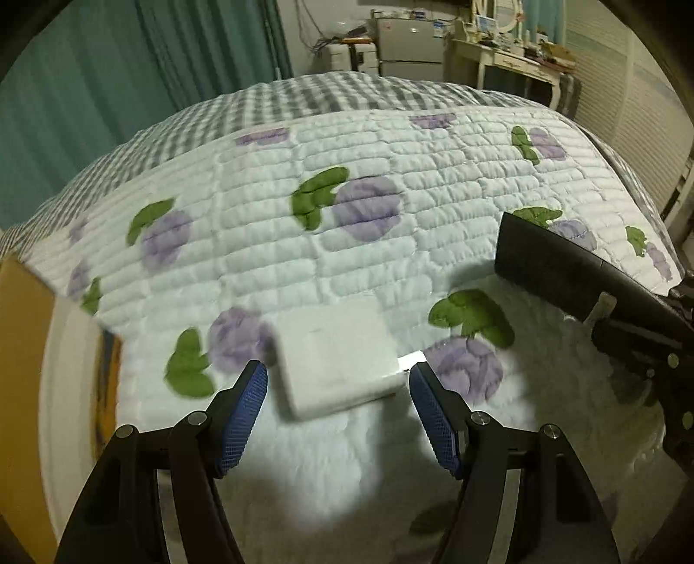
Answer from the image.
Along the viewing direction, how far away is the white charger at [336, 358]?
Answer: 11.7 centimeters
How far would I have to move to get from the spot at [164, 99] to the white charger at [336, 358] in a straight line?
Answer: 218.3 centimeters
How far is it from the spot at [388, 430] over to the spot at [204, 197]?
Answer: 18.5 centimeters
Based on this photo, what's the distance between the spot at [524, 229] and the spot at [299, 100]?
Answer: 24.0 centimeters
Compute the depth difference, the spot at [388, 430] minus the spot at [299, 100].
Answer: -10.5 centimeters
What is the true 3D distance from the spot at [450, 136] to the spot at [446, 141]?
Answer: 0.9 centimeters
